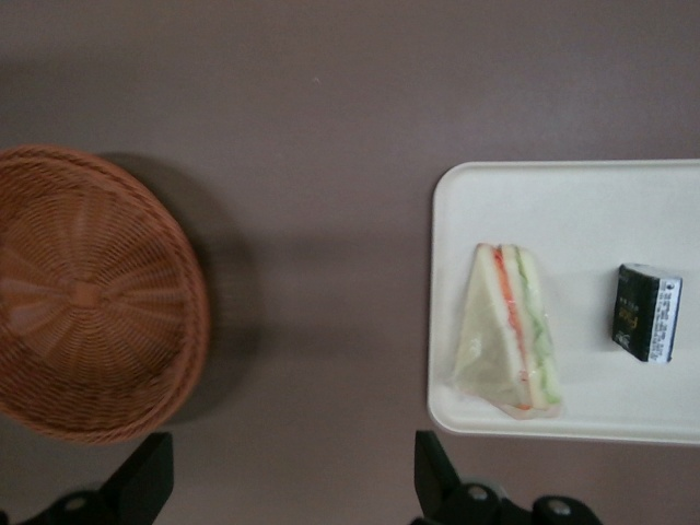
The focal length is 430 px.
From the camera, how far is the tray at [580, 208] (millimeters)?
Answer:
The tray at [580, 208] sits about 378 mm away.
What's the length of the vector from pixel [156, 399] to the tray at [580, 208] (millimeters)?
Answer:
Best guess: 436 mm.
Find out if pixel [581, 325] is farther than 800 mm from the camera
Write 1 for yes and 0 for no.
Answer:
0
